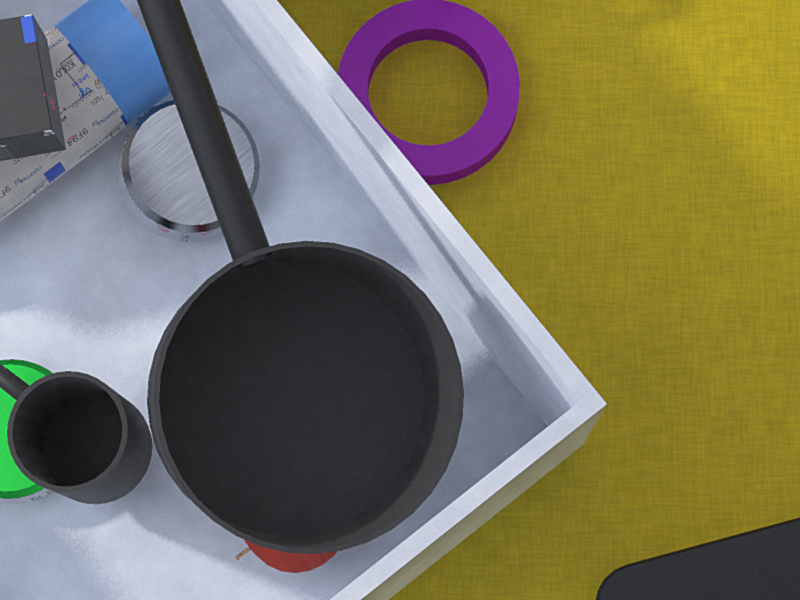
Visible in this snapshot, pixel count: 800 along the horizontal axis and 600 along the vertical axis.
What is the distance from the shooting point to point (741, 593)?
1.39 m

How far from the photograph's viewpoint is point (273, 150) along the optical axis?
144.9cm

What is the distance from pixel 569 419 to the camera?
1.25 m

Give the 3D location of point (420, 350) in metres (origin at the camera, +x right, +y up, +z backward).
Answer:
(0.012, -0.029, -1.334)

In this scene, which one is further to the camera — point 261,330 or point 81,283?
point 81,283

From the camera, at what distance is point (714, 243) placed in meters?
1.44

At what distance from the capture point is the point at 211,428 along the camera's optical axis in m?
1.33

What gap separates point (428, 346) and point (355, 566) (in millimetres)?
168

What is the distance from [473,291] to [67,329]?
0.901ft

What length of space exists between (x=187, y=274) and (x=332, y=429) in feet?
0.53

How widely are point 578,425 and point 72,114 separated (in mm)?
371

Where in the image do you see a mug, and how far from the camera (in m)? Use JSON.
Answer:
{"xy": [76, 436], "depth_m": 1.374}

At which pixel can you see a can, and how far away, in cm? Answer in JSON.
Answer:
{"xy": [174, 174], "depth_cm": 140.1}

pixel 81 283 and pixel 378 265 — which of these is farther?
pixel 81 283

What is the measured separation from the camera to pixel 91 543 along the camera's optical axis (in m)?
1.40

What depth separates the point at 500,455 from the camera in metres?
1.41

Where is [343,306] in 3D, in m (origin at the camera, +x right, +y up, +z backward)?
(-0.033, -0.004, -1.342)

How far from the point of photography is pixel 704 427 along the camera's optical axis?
141.8cm

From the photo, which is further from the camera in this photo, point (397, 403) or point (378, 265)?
point (397, 403)
